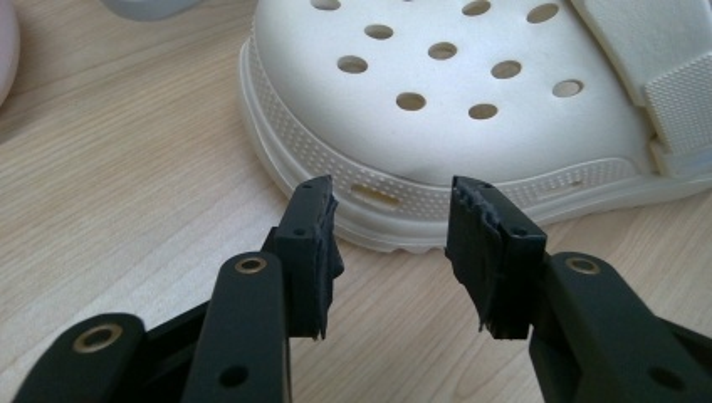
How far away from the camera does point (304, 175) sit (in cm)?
14.3

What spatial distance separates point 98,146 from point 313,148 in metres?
0.098

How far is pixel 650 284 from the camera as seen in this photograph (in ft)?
0.585

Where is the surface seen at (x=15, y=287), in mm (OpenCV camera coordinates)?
(-125, 32, 133)

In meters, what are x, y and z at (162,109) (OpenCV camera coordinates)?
(-0.090, -0.042, 0.167)

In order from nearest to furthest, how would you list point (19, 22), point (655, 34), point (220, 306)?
1. point (220, 306)
2. point (655, 34)
3. point (19, 22)

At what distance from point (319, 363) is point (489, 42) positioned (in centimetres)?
14.0

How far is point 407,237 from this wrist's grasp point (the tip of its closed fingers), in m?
0.039

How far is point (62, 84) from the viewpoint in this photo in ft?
0.536

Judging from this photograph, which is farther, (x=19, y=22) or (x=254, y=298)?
(x=19, y=22)

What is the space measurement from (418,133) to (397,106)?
0.041ft

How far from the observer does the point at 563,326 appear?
0.062 metres

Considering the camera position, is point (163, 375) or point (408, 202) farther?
point (408, 202)

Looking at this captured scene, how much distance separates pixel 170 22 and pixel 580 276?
0.208m

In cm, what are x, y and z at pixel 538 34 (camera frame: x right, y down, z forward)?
(6.9, -6.4, 13.8)

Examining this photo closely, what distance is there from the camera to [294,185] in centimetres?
14.8

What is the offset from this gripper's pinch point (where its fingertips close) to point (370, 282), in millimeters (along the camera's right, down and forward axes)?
(-4, 27, 42)

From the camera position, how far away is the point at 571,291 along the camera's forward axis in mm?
62

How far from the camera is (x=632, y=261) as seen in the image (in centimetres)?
18.1

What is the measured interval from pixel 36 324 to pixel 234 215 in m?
0.078

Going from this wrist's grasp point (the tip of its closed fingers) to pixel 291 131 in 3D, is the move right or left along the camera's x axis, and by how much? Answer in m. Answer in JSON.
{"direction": "left", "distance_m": 0.034}

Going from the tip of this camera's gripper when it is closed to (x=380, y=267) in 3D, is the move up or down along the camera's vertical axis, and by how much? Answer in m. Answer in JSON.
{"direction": "down", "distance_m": 0.021}

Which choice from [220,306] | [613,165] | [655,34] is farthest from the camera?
[613,165]

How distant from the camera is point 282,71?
132 millimetres

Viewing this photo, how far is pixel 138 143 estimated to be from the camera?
16.0 centimetres

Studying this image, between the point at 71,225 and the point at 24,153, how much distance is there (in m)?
0.039
